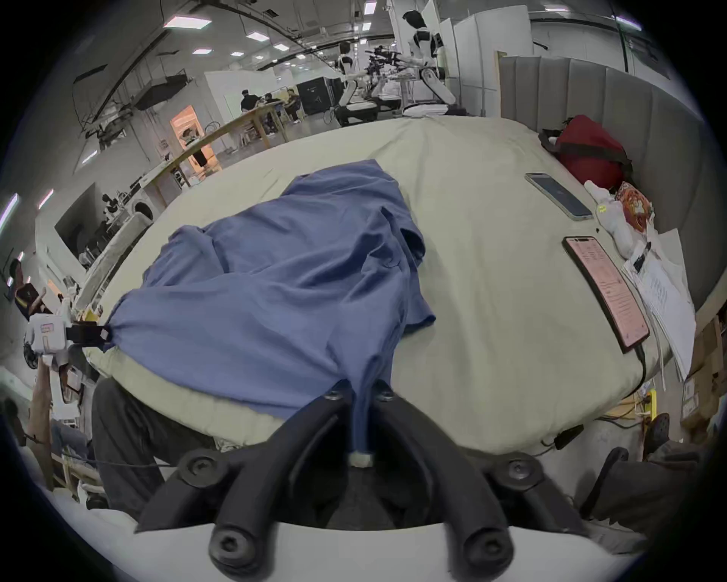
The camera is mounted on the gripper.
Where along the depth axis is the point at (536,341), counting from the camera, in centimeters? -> 14.7
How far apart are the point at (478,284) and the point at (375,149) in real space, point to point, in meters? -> 0.466
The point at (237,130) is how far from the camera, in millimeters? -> 4587
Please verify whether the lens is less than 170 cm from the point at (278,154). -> Yes
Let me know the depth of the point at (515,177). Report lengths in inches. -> 11.9
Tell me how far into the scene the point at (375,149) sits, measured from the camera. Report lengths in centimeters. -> 47.8
